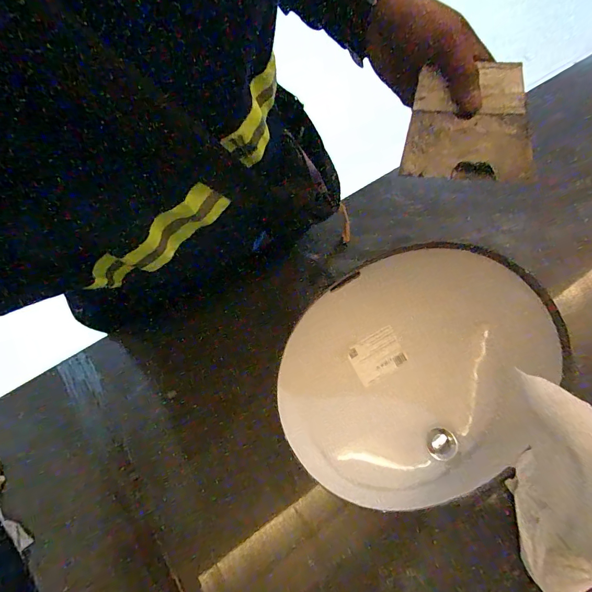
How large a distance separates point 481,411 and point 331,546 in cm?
35.9

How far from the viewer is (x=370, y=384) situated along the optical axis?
0.67 meters

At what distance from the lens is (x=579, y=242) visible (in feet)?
1.30

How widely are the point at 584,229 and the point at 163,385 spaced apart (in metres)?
0.54

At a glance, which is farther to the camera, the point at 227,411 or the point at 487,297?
the point at 487,297

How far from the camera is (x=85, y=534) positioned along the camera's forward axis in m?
0.44

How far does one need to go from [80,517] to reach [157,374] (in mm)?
186

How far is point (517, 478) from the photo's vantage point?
428mm

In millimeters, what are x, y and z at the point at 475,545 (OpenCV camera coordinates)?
(206, 286, 422)

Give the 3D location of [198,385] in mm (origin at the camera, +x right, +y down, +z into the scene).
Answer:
(-138, 127, 522)

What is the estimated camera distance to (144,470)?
478 millimetres

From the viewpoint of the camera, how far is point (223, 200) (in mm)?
330

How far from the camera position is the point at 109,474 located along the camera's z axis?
0.47 meters

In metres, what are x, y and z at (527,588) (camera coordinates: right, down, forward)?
(0.246, 0.310, 0.390)

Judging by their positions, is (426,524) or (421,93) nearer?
(421,93)

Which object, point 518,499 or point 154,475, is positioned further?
point 154,475

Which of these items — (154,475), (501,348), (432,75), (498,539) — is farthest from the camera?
(501,348)

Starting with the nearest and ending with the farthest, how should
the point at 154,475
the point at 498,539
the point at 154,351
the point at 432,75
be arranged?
the point at 432,75
the point at 498,539
the point at 154,475
the point at 154,351

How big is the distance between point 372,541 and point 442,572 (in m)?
0.08

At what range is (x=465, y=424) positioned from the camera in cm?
65.3

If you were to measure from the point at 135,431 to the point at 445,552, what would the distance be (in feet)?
1.35

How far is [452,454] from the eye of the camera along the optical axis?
0.64m

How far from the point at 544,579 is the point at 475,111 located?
1.558 ft
